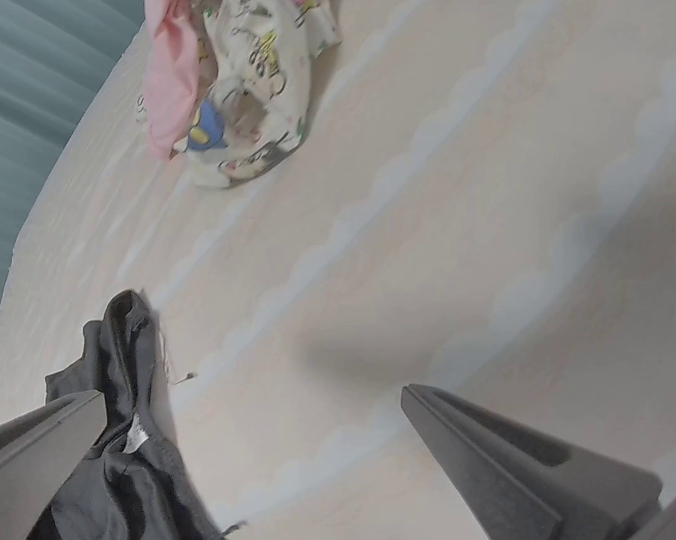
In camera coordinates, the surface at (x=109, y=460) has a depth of 16.2 centimeters.
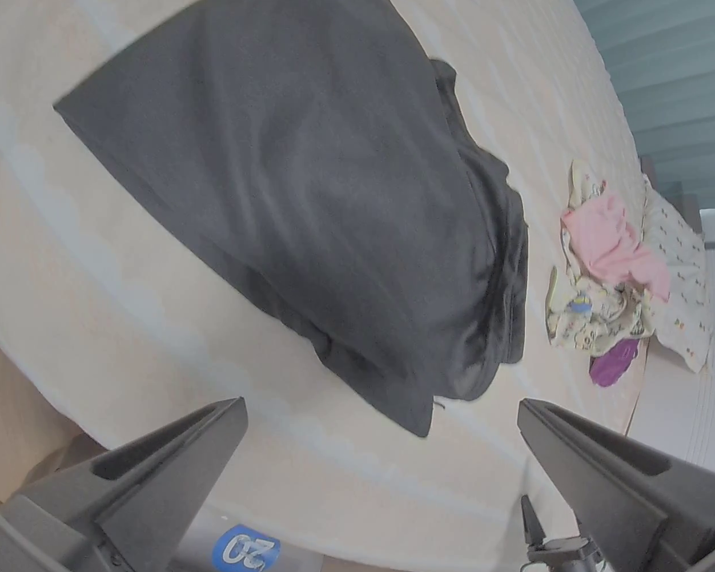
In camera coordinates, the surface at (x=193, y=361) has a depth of 13.9 centimeters.
